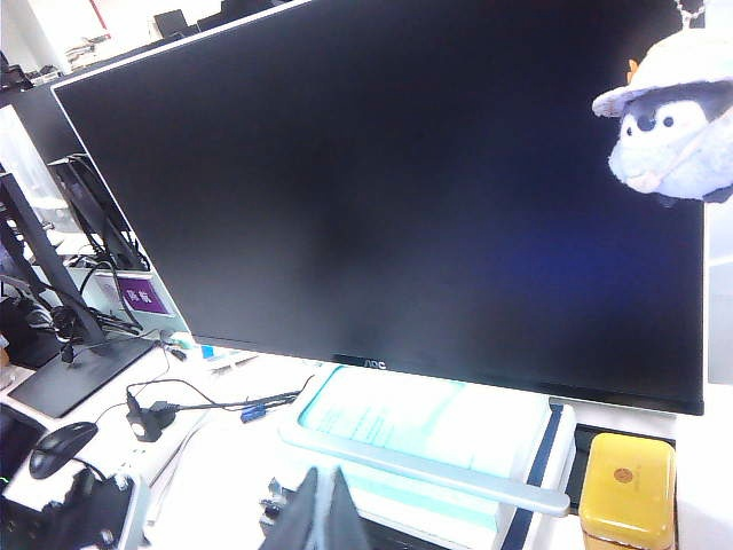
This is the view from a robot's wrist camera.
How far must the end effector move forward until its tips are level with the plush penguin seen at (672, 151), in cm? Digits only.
16
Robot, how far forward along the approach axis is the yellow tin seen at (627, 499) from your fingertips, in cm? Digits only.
18
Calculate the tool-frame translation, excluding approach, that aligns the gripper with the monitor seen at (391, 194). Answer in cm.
right: 2 and down: 6
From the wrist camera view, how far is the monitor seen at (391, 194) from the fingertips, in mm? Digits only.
294
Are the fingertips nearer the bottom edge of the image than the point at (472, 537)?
no
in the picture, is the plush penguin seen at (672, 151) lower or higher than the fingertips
higher
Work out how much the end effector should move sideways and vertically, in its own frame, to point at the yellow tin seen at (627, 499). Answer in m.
right: 0.19 and down: 0.25
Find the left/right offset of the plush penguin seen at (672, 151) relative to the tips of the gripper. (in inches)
right: 5
